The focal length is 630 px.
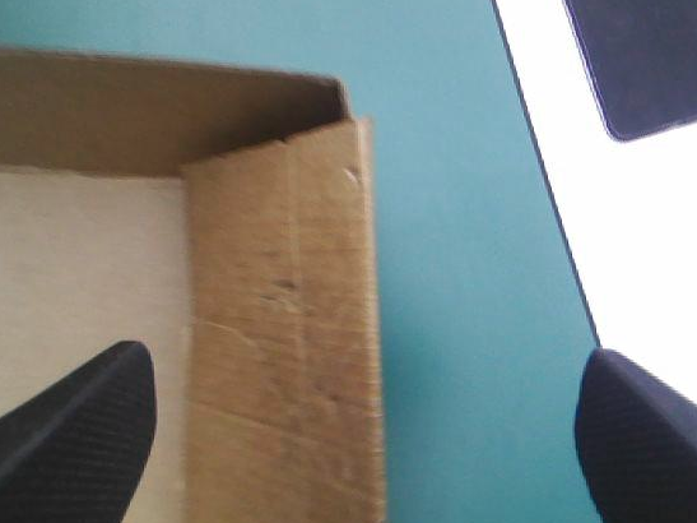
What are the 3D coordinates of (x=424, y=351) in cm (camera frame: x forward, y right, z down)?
(32.5, 3.9, 4.6)

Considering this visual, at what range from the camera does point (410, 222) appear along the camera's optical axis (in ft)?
1.071

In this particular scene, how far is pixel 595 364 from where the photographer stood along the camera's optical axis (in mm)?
114

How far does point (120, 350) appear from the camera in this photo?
11.4 cm

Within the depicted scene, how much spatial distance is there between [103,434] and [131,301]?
0.190 m

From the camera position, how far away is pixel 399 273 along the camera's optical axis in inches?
12.73

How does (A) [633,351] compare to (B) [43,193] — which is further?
(A) [633,351]

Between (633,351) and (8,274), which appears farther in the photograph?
(633,351)

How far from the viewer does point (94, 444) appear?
10.0 centimetres

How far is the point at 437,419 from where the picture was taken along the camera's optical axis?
0.325 metres

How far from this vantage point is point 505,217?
1.125ft

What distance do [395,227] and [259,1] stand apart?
13.4 cm

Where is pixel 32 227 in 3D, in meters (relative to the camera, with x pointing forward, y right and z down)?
(0.283, -0.140, -0.015)

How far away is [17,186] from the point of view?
11.27 inches

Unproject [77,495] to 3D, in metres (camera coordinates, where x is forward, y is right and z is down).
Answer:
(0.096, -0.040, 0.034)

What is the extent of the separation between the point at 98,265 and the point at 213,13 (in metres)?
0.135

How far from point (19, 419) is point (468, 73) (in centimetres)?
30.3

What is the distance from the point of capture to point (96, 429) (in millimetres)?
100

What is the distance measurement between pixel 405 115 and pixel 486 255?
8.6 cm

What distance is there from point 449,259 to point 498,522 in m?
0.135
